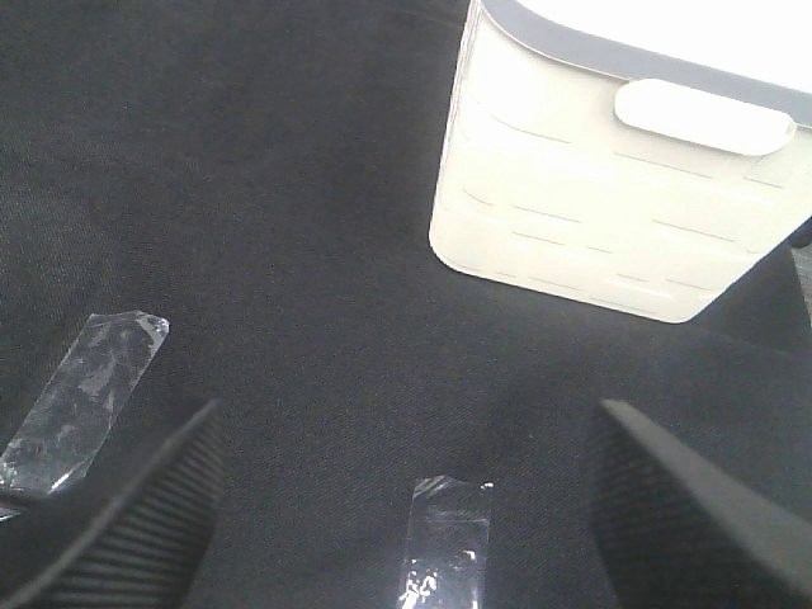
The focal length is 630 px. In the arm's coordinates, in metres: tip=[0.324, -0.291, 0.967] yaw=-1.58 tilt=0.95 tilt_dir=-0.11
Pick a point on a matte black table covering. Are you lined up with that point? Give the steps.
Matte black table covering: pixel (281, 190)
Going straight down, the gripper lands at: (326, 606)
Error right in the image ~ -0.050 m
Error up in the image ~ 0.281 m
Image right, in the arm's axes = (cos(yaw), sin(yaw)) = (cos(-1.58), sin(-1.58)) = (-0.009, -1.000)
Image up, in the arm's axes = (-sin(yaw), cos(yaw)) = (1.000, -0.009)
Move = error right * image right + error up * image up = -0.050 * (-0.009, -1.000) + 0.281 * (1.000, -0.009) = (0.281, 0.047) m
New position = tip + move = (0.324, -0.291) + (0.281, 0.047) = (0.605, -0.244) m
Length of the move = sqrt(0.281**2 + 0.047**2) = 0.285 m
Lined up (within 0.02 m)? 0.285 >= 0.02, so no
